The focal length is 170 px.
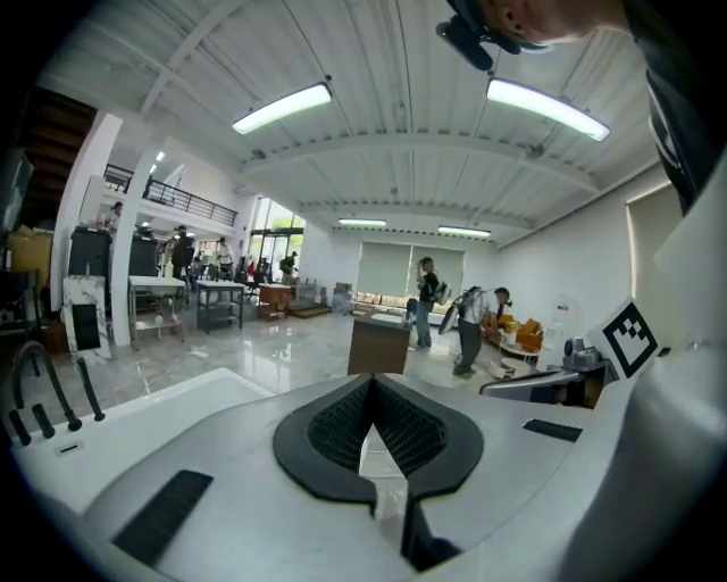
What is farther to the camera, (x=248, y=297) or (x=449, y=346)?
(x=248, y=297)

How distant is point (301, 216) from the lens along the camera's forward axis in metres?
4.151

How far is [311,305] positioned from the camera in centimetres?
495.4

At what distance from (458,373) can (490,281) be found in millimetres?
3659

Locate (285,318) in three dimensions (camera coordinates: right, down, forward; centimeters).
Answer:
(-197.9, 66.7, 375.4)

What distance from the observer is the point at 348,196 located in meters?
3.381

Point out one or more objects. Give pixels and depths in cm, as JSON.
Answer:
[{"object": "dark cabinet", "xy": [377, 344], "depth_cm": 132.7}]

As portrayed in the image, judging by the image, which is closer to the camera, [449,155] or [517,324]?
[449,155]

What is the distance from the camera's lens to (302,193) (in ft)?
11.091

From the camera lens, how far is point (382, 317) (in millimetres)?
1651

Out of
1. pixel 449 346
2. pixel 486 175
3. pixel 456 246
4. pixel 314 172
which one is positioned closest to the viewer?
pixel 486 175

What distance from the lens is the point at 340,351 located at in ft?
8.069

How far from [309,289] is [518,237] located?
5.960 m

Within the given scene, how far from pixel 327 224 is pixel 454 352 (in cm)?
472.1

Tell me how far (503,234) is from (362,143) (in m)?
4.159

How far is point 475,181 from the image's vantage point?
7.221 ft

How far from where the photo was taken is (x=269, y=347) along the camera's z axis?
214.8 cm

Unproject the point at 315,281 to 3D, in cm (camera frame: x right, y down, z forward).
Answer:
(-172.8, -28.5, 524.2)
